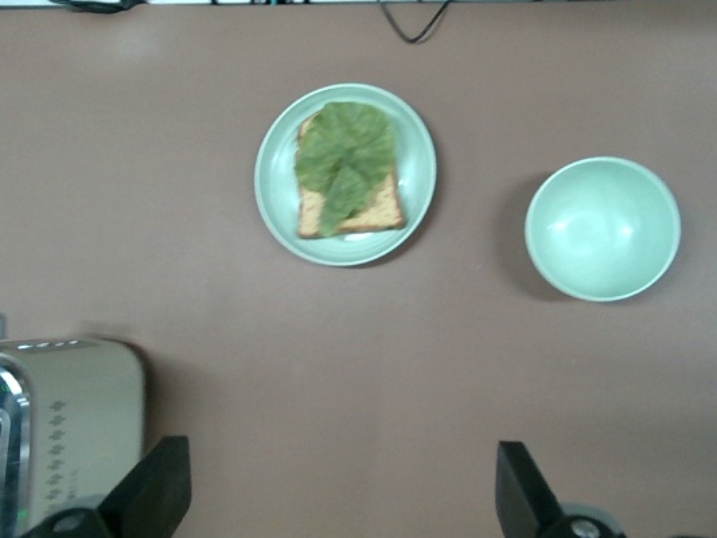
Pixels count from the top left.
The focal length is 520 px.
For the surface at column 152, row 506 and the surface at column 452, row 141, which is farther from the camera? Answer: the surface at column 452, row 141
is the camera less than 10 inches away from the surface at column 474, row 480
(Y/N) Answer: N
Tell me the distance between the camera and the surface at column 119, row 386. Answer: 22.4 inches
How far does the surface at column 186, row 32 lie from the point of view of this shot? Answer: 25.3 inches
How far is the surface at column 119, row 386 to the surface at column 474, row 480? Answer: 15.4 inches
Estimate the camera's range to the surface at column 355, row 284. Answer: 22.8 inches
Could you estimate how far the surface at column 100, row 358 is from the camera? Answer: 22.0 inches
